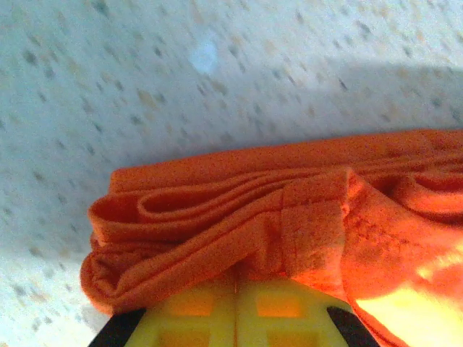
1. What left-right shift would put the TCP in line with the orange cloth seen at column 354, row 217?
Right: 0.034 m.
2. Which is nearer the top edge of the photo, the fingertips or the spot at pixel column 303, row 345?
The fingertips.
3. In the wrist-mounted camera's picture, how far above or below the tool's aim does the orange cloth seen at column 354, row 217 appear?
Up: 0.026 m.
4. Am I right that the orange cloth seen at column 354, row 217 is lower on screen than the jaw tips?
No.
